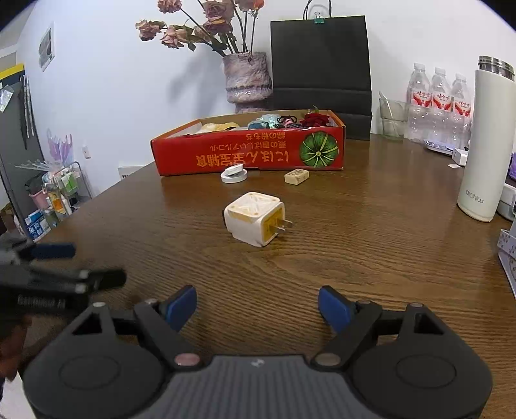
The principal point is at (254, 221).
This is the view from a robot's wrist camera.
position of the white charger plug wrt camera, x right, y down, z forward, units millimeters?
(-3, -8, 203)
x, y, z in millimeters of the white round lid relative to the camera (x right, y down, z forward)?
(-33, -81, 344)
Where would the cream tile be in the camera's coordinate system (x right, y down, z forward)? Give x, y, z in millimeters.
(52, -76, 318)
